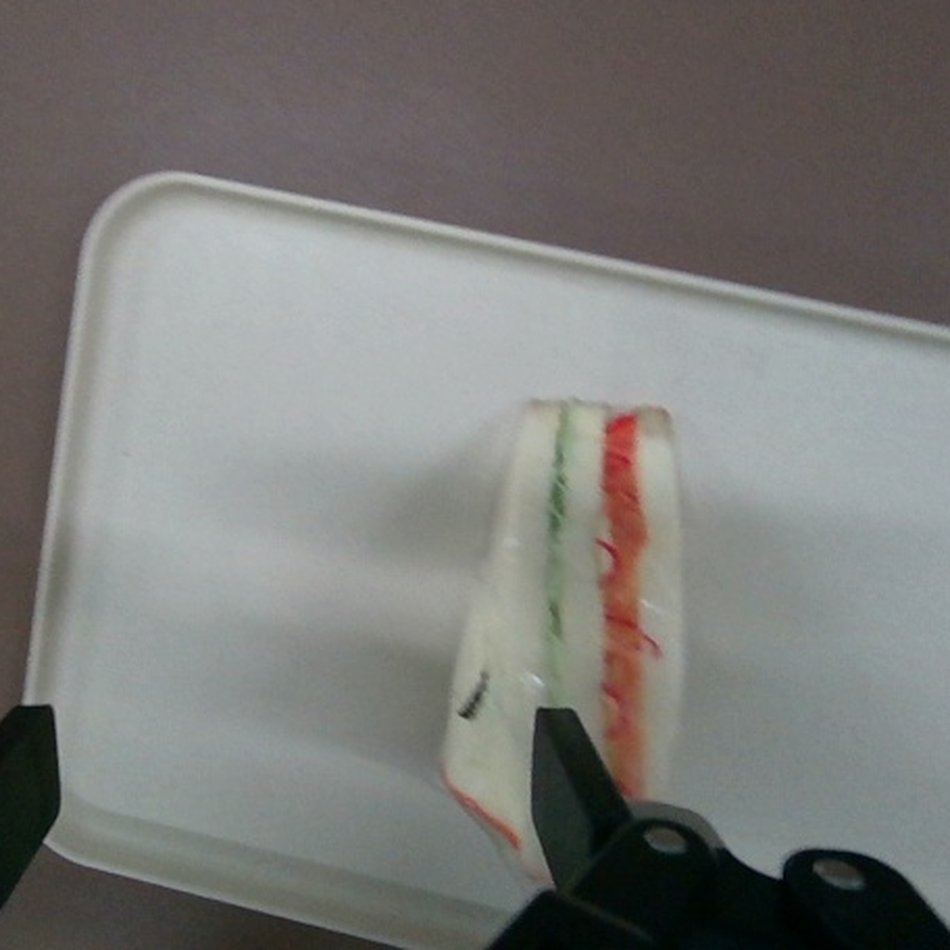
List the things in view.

Sandwich, white tray, brownish surface, black gripper

Compute the distance along the gripper's forward axis from the finger tips to the tray at x=273, y=451. Round it. Say it as you would aloud.

Fourteen centimetres

Across and up/down, how far is the tray at x=273, y=451 from where the TCP is pointing? Round it. Say it as you would aloud.

Left: two centimetres, up: three centimetres

What is the two-direction offset between the gripper axis and the sandwich at x=588, y=596? Round it. Say it as you would aloud.

Right: eight centimetres, up: zero centimetres

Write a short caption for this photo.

Wrapped sandwich on a white tray

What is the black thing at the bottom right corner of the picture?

Part of the gripper

